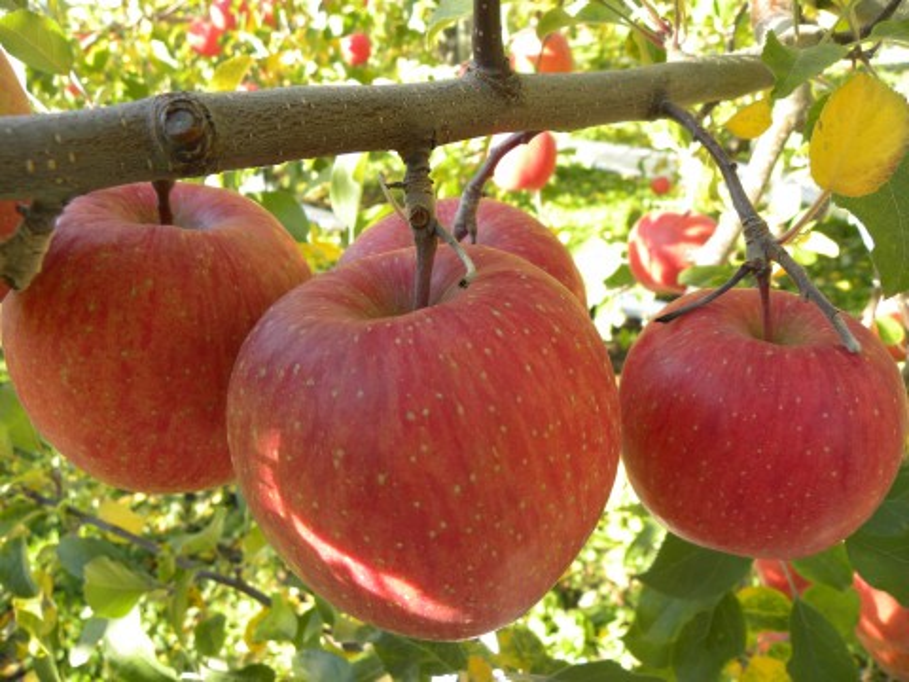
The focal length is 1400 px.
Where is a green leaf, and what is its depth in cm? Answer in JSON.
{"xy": [694, 571], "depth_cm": 53.2}
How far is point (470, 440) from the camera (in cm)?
37.5
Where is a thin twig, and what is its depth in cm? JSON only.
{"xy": [760, 228], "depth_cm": 42.2}
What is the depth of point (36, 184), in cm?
34.7
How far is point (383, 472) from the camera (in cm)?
37.3
